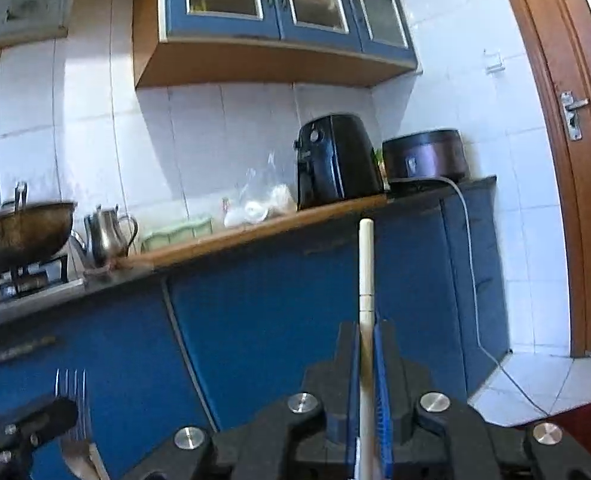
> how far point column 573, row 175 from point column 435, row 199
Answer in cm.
Roughly 56.6 cm.
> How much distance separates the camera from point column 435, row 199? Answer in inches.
41.6 in.
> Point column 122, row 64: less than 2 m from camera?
Yes
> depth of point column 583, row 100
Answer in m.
Around 0.911 m.
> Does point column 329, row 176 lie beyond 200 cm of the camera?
No
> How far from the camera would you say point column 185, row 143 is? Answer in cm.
114.5 cm, roughly.
